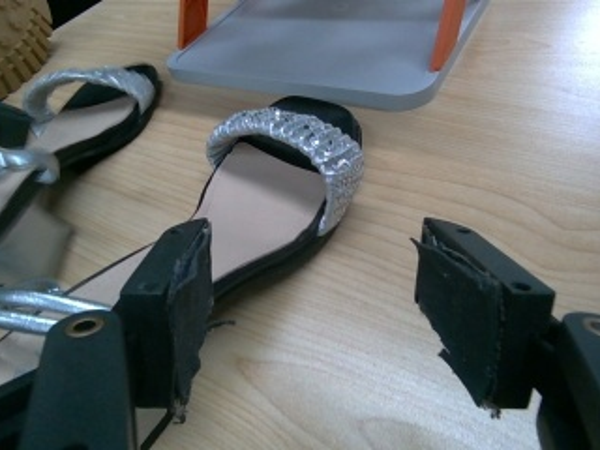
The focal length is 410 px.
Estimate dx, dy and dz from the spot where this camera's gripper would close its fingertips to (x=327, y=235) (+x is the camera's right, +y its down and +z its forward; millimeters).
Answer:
(10, -3, 94)

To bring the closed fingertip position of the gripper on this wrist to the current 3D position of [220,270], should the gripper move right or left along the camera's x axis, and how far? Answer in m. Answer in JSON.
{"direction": "left", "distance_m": 0.037}

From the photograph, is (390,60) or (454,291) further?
(390,60)

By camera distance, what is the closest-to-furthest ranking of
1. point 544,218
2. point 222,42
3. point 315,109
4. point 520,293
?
point 520,293 → point 544,218 → point 315,109 → point 222,42

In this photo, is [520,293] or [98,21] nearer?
[520,293]

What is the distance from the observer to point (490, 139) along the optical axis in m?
0.238

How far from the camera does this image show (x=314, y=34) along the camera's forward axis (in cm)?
34.6

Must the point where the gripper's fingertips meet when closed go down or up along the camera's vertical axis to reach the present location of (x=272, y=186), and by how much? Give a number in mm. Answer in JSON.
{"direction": "up", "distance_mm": 29}

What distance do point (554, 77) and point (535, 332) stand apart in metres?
0.251

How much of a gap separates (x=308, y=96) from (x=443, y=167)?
0.118m

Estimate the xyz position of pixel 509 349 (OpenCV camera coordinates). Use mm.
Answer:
(37, 22, 74)

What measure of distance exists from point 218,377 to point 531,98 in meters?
0.241

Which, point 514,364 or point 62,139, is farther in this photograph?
point 62,139

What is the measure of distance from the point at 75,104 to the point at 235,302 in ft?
0.797

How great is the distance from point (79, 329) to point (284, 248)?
125mm

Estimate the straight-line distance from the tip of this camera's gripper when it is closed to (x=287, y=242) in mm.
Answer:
78

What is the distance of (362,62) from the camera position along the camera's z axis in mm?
300

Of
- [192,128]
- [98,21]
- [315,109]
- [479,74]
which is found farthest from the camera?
[98,21]

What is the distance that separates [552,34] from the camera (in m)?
0.294

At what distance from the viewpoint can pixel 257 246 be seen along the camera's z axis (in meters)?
0.188

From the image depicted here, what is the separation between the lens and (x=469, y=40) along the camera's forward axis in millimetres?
310

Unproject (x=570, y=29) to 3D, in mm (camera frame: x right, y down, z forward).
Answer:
(190, -138, 294)

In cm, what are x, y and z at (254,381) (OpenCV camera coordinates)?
(-2.0, 6.6, 17.0)

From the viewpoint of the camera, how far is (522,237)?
0.631 feet

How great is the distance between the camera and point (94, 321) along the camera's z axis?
0.218 feet

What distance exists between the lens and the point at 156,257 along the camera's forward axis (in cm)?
8.2

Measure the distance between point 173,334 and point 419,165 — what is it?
19.4 cm
